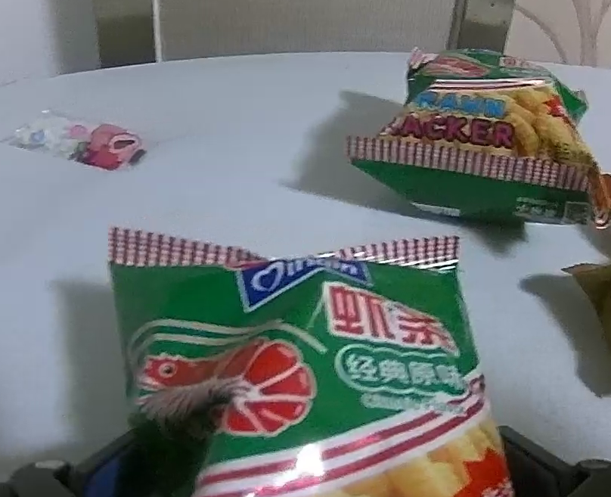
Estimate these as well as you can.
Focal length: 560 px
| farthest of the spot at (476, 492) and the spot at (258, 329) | the spot at (258, 329) |
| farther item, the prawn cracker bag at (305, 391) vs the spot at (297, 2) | the spot at (297, 2) |
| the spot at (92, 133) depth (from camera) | 29.1 cm |
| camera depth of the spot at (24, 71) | 49.0 cm |
